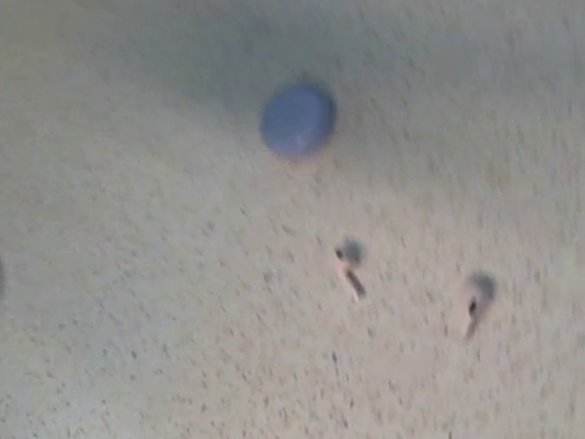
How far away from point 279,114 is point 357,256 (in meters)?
0.11

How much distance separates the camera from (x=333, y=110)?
0.43m

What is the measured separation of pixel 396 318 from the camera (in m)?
0.36

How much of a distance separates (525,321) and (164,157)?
11.53 inches

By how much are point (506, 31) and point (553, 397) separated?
21.7cm

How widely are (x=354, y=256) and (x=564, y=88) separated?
0.15 m

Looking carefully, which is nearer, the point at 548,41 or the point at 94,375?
the point at 548,41

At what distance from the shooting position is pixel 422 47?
0.41 metres

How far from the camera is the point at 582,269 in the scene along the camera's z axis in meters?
0.32

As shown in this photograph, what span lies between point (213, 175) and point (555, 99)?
0.23 m

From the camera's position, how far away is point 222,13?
511 millimetres

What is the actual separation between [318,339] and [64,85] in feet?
1.15

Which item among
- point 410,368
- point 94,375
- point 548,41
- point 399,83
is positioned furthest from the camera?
point 94,375

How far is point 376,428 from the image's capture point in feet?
1.12

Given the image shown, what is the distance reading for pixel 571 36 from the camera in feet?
1.20

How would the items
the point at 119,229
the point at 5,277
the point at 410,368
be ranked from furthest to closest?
1. the point at 5,277
2. the point at 119,229
3. the point at 410,368

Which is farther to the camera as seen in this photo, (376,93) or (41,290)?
(41,290)

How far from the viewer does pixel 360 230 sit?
38.9 cm

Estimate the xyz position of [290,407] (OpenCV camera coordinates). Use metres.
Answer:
(-0.001, 0.113, 0.372)

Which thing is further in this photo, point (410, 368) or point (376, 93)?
point (376, 93)

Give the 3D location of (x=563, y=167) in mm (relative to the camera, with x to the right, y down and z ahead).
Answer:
(148, -28, 341)

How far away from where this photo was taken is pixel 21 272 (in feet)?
1.74

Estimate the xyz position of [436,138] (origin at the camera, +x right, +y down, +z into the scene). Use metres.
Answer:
(0.087, -0.048, 0.385)
